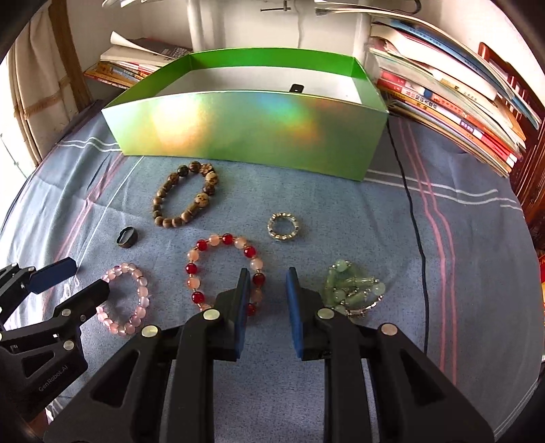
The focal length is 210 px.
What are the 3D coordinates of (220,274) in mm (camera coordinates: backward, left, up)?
(-131, 32, -34)

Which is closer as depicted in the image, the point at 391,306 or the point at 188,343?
the point at 188,343

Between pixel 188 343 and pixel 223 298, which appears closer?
pixel 188 343

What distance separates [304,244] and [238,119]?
10.5 centimetres

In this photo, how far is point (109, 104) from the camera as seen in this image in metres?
0.15

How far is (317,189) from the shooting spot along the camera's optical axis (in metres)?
0.17

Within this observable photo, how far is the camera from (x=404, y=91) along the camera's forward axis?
0.22 meters

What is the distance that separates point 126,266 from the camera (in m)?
0.13

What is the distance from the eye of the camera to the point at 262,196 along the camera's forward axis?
166 mm

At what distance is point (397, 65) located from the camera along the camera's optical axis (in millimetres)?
179

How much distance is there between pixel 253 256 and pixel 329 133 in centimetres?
10.3

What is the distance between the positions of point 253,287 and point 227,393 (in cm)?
7.0

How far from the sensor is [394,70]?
173 mm

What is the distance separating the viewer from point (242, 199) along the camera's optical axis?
6.48 inches

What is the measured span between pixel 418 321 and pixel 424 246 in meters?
0.06

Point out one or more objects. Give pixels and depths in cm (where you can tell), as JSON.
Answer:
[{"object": "open green holographic box", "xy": [252, 136], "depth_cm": 15.9}, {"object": "green bead bracelet", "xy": [354, 290]}, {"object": "clear crystal ring", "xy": [283, 226]}, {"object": "brown bead bracelet", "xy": [186, 194]}, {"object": "pink bracelet", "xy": [125, 300]}, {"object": "black cable", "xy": [411, 211]}]

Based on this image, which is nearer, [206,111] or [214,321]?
[214,321]

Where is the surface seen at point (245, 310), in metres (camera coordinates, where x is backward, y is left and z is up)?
(-0.093, 0.012, -0.042)
